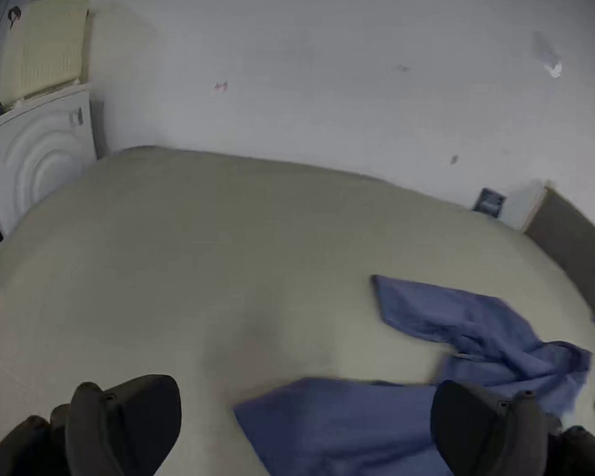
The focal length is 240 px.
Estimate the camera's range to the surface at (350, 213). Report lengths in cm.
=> 59.3 cm.
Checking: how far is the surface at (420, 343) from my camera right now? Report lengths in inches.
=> 11.6 in.
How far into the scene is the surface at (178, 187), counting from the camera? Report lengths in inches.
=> 22.9 in.
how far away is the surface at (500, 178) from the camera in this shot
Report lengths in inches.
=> 33.2 in.
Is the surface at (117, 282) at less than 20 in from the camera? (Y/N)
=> Y.
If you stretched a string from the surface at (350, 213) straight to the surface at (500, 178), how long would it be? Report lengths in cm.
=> 90.1 cm.
